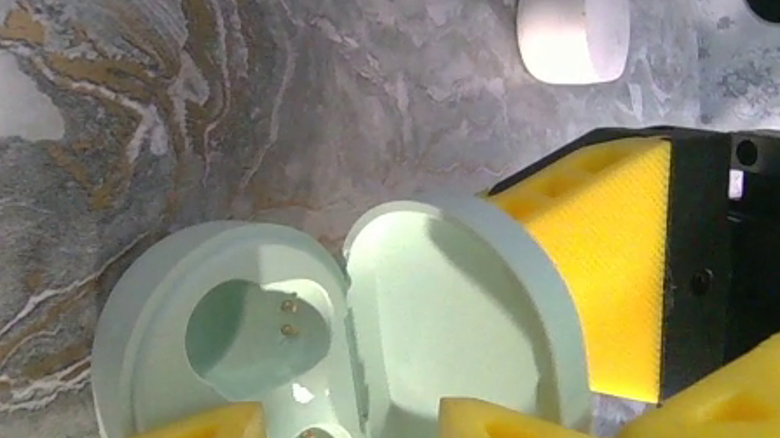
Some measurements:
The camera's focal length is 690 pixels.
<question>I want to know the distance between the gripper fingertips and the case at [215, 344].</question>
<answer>About 2.3 cm straight-line.</answer>
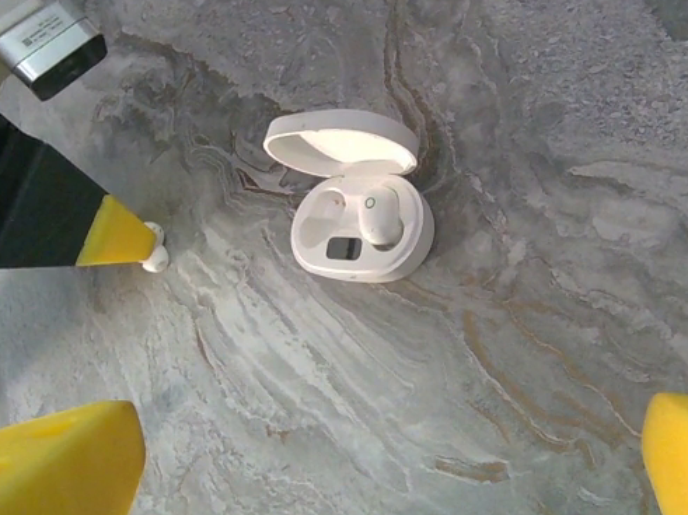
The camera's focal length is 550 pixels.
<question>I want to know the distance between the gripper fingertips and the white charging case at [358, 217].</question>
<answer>About 11.3 cm straight-line.</answer>
